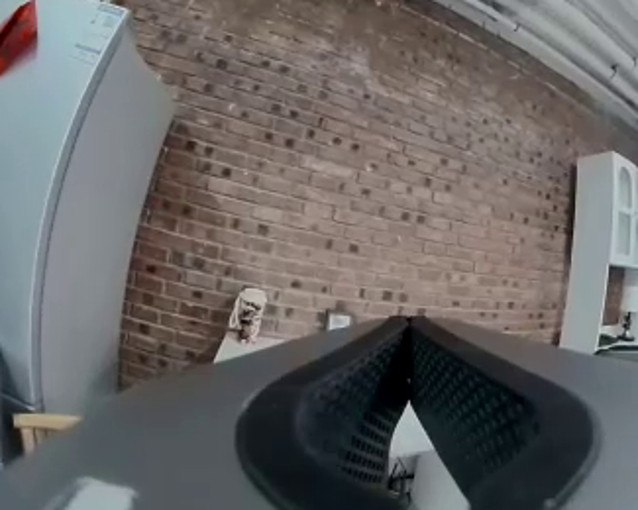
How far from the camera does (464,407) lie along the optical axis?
0.08 metres

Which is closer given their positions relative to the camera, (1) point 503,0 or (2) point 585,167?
(1) point 503,0

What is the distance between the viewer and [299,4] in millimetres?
1007

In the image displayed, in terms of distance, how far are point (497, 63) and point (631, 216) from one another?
3.928 ft

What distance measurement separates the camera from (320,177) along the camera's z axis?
3.667 ft

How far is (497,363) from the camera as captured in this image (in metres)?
0.07

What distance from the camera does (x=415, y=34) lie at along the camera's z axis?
109.2 cm

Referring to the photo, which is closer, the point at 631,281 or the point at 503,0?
the point at 503,0

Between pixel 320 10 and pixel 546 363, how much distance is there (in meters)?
1.44

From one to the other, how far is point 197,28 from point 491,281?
1.72 meters

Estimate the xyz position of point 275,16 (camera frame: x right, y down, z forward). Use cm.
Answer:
(-23.7, -95.5, 100.3)

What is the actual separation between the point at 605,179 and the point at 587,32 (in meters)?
0.83

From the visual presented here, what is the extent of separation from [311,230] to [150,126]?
25.24 inches

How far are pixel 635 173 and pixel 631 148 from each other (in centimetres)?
85.3

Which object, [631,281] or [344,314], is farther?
[631,281]

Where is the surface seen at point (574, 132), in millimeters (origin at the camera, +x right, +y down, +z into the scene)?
(1590, -714, 1308)

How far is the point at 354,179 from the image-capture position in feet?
3.73

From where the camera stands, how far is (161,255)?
1.07 m

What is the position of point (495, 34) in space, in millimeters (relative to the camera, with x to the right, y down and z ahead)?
(945, -1220, 1151)

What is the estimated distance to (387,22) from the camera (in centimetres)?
106.8

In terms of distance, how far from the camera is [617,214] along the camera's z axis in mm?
1058
